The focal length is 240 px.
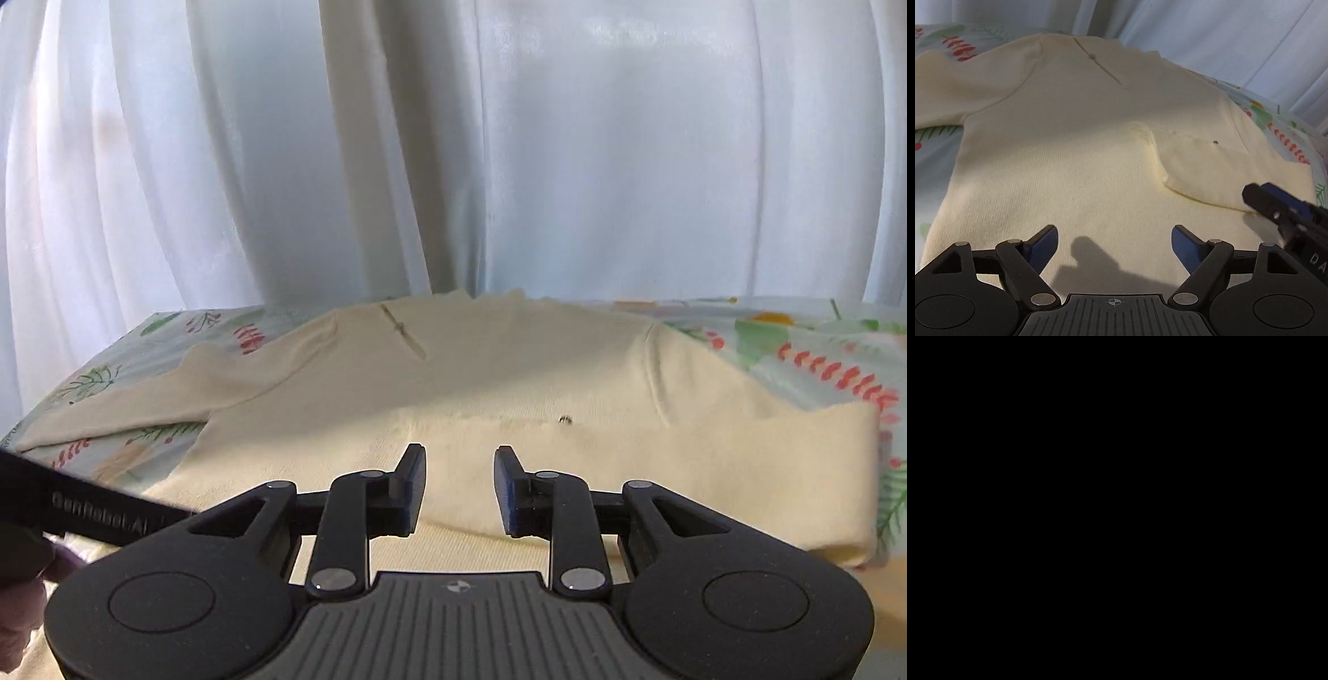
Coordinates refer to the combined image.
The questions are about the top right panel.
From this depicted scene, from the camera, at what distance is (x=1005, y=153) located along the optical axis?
0.660 feet

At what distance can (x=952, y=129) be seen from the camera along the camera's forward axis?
0.660 feet

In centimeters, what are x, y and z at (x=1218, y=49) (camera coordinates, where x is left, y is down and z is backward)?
(-21.5, -26.0, -45.7)

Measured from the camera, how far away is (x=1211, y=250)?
0.319ft

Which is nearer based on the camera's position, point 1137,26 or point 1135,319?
point 1135,319

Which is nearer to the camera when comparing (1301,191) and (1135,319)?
(1135,319)

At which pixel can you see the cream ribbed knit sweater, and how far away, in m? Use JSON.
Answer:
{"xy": [1065, 151], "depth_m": 0.227}

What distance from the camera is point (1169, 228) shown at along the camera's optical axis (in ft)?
0.72

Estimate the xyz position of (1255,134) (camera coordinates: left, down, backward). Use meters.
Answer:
(-0.241, -0.061, -0.386)

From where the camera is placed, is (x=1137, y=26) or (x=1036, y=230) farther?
(x=1137, y=26)

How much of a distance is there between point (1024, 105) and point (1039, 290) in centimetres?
22.1

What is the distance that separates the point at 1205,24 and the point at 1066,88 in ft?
1.08

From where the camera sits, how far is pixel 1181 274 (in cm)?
19.6

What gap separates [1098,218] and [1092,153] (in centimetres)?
6.8

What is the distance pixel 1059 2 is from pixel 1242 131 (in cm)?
38.6

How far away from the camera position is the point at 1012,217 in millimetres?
174

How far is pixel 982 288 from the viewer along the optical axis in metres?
0.06

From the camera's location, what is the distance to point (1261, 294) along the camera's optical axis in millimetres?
57
